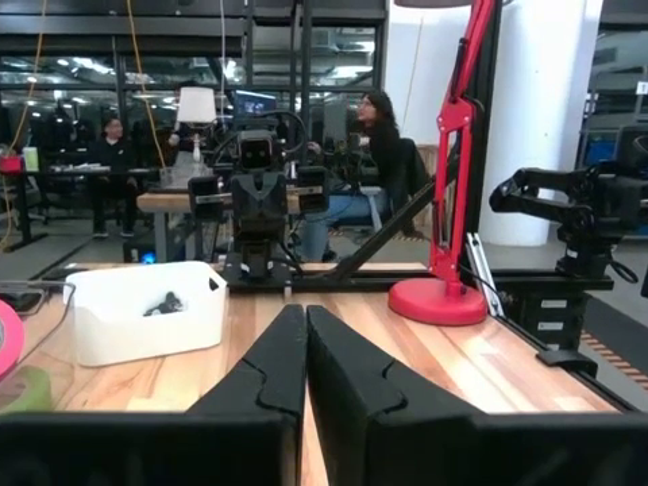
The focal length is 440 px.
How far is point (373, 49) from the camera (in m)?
4.582
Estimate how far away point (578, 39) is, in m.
3.891
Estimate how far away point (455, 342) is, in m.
0.586
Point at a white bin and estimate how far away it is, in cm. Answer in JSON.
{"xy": [120, 336], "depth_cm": 51.4}
